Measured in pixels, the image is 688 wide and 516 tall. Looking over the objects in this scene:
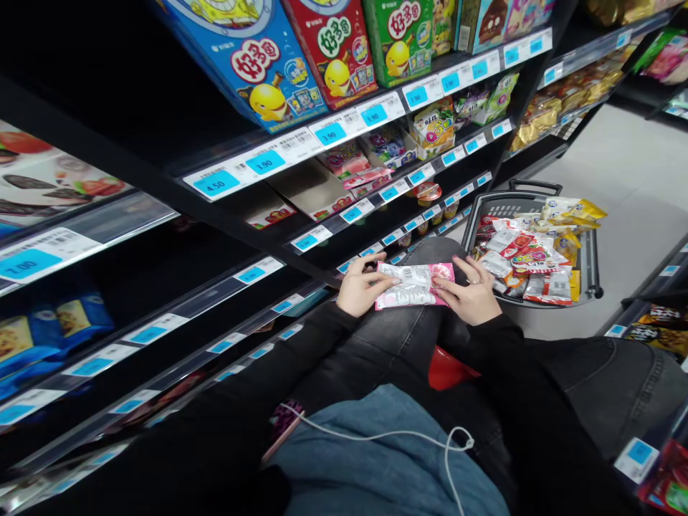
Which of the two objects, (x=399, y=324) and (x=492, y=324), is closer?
(x=492, y=324)

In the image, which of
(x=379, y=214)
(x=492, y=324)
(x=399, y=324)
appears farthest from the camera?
(x=379, y=214)

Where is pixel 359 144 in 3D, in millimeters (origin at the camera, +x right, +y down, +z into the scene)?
(34, -321, 503)

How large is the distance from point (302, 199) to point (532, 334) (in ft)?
3.368

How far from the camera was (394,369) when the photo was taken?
1.093 ft

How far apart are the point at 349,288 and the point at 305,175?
1.398ft

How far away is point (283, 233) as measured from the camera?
1.935 ft

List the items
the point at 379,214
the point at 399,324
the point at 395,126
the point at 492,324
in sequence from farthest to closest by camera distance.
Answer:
1. the point at 379,214
2. the point at 395,126
3. the point at 399,324
4. the point at 492,324

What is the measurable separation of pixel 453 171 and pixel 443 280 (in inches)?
25.75

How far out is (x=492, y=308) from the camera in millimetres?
299

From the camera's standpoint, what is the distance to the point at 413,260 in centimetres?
41.3

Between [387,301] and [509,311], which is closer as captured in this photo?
[387,301]

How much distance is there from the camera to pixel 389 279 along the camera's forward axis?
355 millimetres

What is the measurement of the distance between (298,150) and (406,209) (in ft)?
1.548

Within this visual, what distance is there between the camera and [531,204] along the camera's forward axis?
2.142 feet

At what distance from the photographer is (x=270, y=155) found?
0.339m

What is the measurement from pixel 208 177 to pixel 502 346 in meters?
0.474

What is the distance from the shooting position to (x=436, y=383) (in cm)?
37.3

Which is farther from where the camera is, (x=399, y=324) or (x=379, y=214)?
(x=379, y=214)

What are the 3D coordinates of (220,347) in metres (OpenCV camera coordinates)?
(-0.310, 0.314, 0.750)

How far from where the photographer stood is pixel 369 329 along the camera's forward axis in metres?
0.367

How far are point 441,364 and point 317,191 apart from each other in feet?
1.815

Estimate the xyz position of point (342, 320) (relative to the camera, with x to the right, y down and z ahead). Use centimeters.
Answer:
(0.0, 11.7, 34.2)
